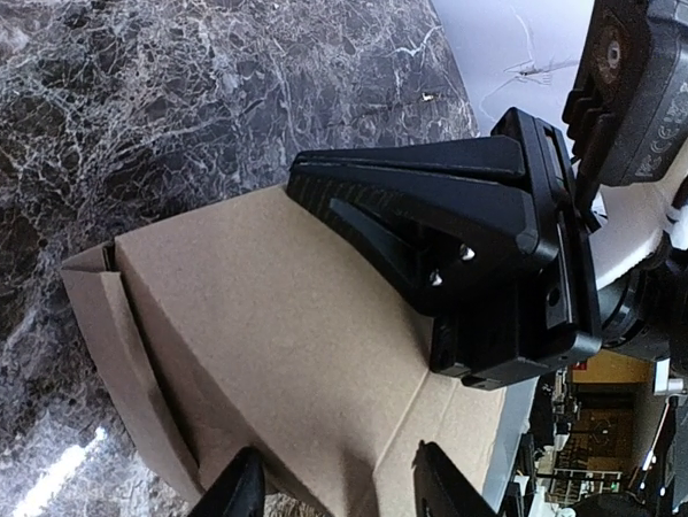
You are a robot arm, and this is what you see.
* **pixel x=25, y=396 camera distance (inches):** 4.0
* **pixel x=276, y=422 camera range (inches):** 3.5
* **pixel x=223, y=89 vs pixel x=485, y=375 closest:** pixel x=485, y=375
